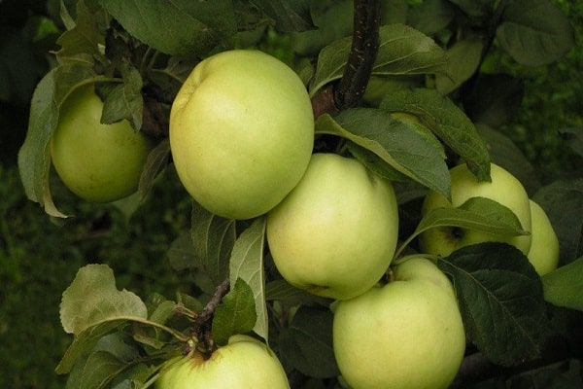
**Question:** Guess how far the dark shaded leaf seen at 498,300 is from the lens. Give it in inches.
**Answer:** I'd estimate 29.2in.

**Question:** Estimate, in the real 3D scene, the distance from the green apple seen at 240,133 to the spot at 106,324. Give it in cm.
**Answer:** They're about 13.1cm apart.

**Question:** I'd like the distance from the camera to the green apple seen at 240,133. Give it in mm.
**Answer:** Depth: 660mm.

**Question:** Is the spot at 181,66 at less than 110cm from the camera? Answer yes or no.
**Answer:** yes

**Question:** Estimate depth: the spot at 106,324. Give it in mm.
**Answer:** About 710mm from the camera.

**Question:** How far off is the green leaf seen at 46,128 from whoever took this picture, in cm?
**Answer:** 73.3cm.

